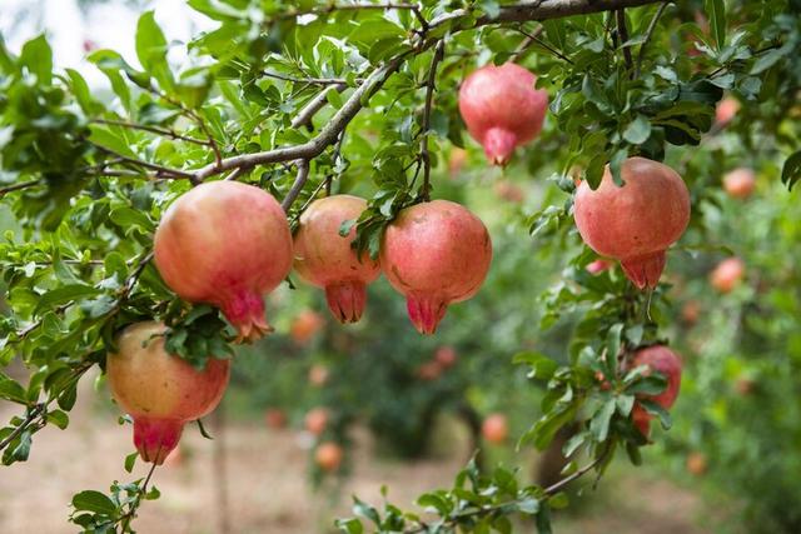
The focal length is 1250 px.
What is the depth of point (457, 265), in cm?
88.4
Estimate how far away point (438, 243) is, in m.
0.880
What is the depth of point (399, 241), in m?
0.896
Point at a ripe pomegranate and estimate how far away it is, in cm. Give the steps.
Location: (225, 250)
Endpoints: (197, 186), (263, 334)
Size in pixels = √((263 − 197)² + (334 − 186)²) = 162 px
Real size ≈ 10.2 cm
Depth = focal length × real size / size in pixels = 1250 × 10.2 / 162 = 78.7 cm
